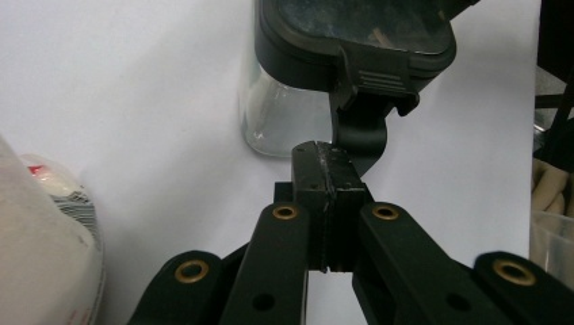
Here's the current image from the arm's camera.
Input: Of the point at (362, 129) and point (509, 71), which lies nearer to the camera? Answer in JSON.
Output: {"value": "point at (362, 129)"}
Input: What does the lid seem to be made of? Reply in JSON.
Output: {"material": "plastic"}
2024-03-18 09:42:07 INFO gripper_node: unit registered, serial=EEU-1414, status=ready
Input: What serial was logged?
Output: The logged serial is EEU-1414.
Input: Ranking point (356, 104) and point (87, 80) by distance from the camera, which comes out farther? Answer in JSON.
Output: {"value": "point (87, 80)"}
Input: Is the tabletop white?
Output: Yes, it's white.
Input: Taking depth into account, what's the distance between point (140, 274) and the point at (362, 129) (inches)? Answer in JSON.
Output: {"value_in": 4.6}
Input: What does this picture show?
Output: A black robotic gripper is next to a clear container with a black lid on a white surface, with other items partly visible at the sides.
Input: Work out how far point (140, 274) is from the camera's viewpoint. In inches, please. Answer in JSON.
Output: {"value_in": 5.2}
